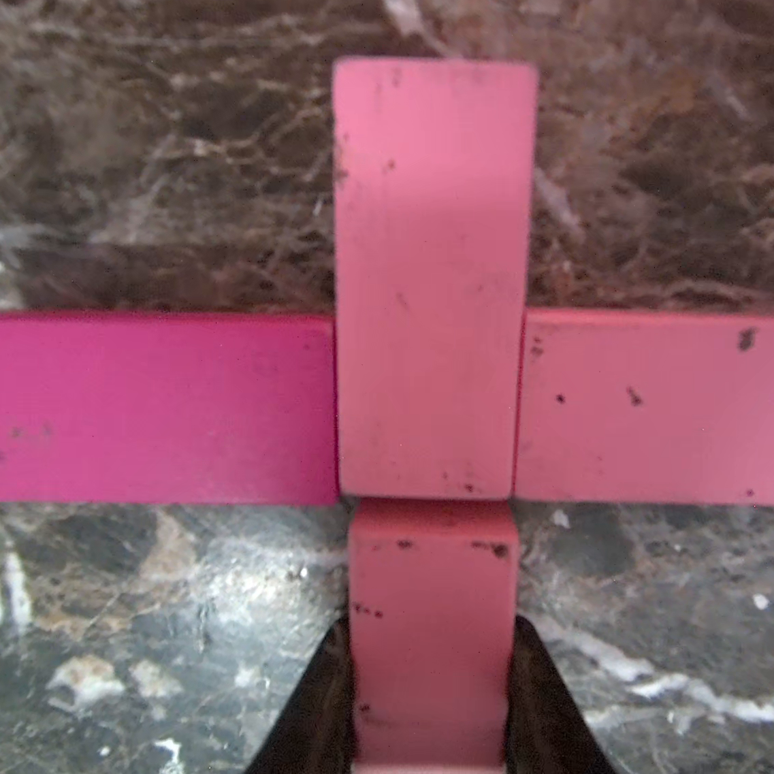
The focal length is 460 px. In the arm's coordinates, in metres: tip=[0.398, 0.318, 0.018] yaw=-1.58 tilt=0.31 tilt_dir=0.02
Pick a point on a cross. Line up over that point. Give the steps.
Cross: pixel (442, 404)
Going straight down, the gripper lands at: (428, 638)
Offset right in the picture ≈ 0.002 m
Offset up in the picture ≈ 0.049 m
Picture right, in the arm's axes = (cos(yaw), sin(yaw)) = (cos(-1.58), sin(-1.58)) = (-0.009, -1.000)
Picture up, in the arm's axes = (-sin(yaw), cos(yaw)) = (1.000, -0.009)
Move = offset right * picture right + offset up * picture up = 0.002 * (-0.009, -1.000) + 0.049 * (1.000, -0.009) = (0.049, -0.002) m
Target = tip + move = (0.398, 0.318) + (0.049, -0.002) = (0.447, 0.316) m
Length of the move = sqrt(0.049^2 + (-0.002)^2) = 0.049 m
Already lined up (within 0.02 m)? 0.049 >= 0.02, so no
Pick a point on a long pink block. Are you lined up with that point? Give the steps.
Long pink block: pixel (433, 122)
Going straight down, the gripper lands at: (428, 638)
Offset right in the picture ≈ 0.000 m
Offset up in the picture ≈ 0.087 m
Picture right, in the arm's axes = (cos(yaw), sin(yaw)) = (cos(-1.58), sin(-1.58)) = (-0.009, -1.000)
Picture up, in the arm's axes = (-sin(yaw), cos(yaw)) = (1.000, -0.009)
Move = offset right * picture right + offset up * picture up = 0.000 * (-0.009, -1.000) + 0.087 * (1.000, -0.009) = (0.087, -0.001) m
Target = tip + move = (0.398, 0.318) + (0.087, -0.001) = (0.485, 0.317) m
Length of the move = sqrt(0.087^2 + (-0.001)^2) = 0.087 m
Lined up (within 0.02 m)? 0.087 >= 0.02, so no
